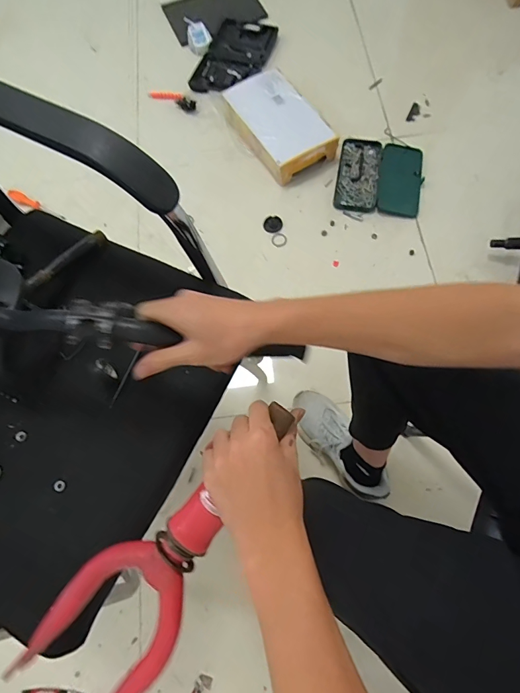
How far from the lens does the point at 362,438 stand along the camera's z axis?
26.99 inches

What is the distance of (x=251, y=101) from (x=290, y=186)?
0.259 metres

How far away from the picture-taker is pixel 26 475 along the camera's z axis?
49.2 centimetres

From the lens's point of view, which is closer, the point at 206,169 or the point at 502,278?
the point at 206,169

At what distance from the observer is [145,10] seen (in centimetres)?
138.8

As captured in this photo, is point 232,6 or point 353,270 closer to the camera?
point 353,270

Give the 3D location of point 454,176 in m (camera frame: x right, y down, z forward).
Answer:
(0.584, -0.509, 1.172)

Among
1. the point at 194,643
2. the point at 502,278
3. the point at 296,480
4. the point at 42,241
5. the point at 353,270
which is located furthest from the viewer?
the point at 502,278

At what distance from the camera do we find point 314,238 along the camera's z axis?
110.9 centimetres

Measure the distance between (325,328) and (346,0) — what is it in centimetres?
166.3

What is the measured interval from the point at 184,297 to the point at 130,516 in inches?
11.66

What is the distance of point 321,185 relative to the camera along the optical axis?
3.807ft

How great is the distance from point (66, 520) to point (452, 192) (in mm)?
1267

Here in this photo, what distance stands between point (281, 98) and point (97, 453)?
1094 millimetres

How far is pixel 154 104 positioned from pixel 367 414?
119.7cm

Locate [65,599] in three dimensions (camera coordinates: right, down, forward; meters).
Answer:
(-0.198, 0.257, 0.398)

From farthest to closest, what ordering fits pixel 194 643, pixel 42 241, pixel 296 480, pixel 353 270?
pixel 353 270, pixel 194 643, pixel 42 241, pixel 296 480

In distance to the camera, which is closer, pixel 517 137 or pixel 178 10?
pixel 517 137

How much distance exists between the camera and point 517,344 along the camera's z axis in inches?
12.22

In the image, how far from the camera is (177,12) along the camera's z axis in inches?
52.05

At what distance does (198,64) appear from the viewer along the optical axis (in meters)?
1.301

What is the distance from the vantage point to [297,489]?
0.336 meters

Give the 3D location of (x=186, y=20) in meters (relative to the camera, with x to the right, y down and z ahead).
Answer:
(-0.246, -1.097, 1.315)
